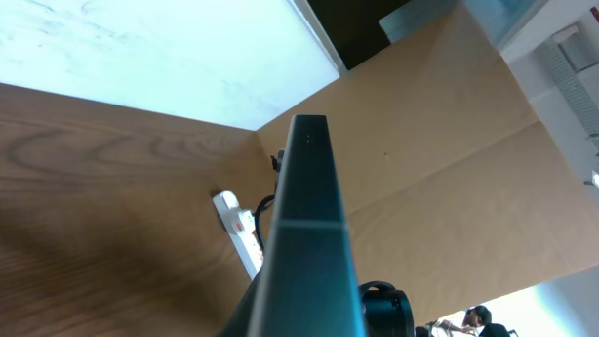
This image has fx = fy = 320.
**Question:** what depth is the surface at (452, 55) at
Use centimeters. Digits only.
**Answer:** 92.2

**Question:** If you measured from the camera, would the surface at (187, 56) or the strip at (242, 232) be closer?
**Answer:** surface at (187, 56)

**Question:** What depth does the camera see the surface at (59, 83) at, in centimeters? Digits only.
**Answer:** 46.1

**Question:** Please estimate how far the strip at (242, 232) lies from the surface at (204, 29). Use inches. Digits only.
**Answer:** 15.9

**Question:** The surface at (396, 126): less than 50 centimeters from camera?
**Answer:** No.

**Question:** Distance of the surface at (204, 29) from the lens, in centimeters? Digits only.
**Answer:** 51.5

